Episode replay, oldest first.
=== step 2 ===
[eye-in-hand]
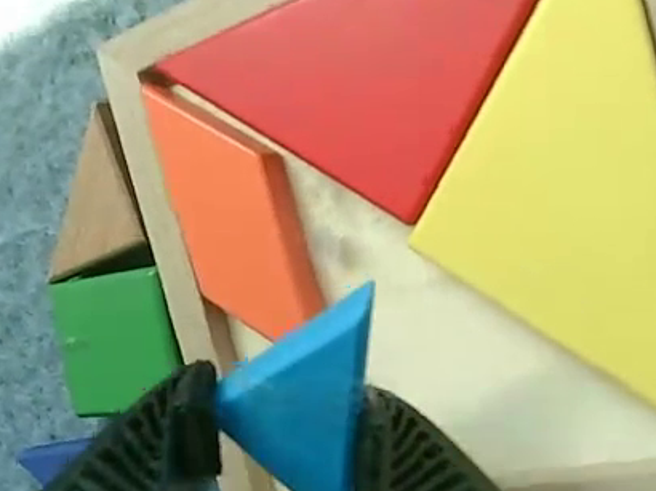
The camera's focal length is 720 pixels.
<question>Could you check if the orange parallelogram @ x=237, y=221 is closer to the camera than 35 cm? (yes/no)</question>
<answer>yes</answer>
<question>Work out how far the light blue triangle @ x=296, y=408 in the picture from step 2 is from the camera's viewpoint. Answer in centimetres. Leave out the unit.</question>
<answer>10.9</answer>
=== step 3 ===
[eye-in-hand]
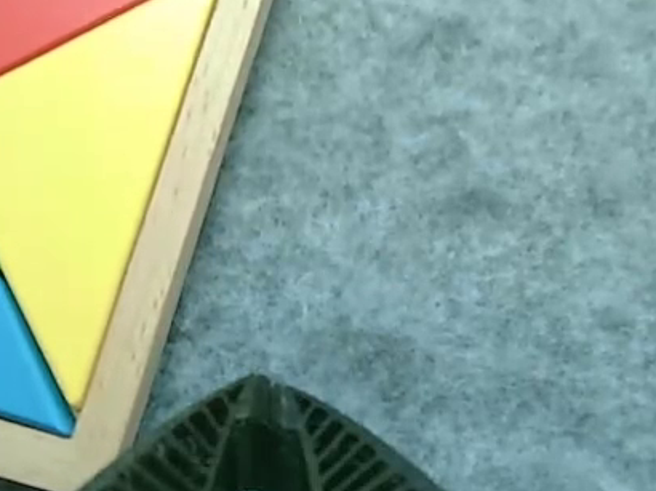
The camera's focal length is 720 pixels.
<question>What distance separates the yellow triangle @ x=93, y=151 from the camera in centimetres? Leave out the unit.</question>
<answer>14.0</answer>
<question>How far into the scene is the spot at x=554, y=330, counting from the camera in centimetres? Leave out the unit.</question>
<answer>14.1</answer>
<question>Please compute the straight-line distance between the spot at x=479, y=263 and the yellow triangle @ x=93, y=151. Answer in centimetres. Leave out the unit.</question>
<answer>7.9</answer>
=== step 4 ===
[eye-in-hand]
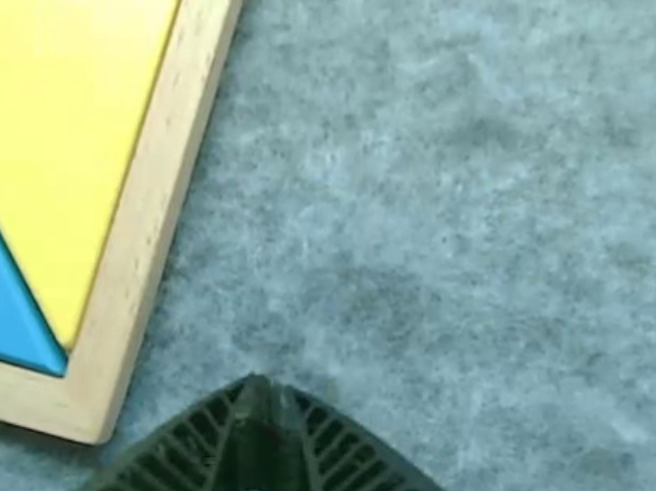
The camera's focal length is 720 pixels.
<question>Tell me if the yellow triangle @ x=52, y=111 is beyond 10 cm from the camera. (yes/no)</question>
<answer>yes</answer>
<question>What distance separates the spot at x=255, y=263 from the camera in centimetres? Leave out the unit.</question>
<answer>13.5</answer>
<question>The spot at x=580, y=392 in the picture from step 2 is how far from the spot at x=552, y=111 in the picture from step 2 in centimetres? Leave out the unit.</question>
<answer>5.0</answer>
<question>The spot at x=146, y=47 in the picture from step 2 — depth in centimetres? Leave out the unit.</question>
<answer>15.5</answer>
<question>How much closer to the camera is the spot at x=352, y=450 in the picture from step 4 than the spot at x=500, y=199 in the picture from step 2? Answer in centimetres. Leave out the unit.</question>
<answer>2.4</answer>
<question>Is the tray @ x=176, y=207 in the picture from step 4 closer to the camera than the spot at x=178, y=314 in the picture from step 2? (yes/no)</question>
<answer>yes</answer>
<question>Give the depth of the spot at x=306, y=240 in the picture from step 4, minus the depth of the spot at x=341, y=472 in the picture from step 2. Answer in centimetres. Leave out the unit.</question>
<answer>2.6</answer>
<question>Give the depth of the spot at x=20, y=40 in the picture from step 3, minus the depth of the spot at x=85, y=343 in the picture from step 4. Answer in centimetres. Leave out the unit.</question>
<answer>2.0</answer>
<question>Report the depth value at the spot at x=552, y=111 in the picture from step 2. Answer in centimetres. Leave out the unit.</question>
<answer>12.1</answer>
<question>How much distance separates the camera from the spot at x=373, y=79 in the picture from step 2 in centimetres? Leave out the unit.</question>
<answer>13.4</answer>
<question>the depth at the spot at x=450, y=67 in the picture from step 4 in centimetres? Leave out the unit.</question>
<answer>14.1</answer>
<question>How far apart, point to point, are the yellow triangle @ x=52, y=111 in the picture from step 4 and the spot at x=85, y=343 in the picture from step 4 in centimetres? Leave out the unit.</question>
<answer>4.2</answer>
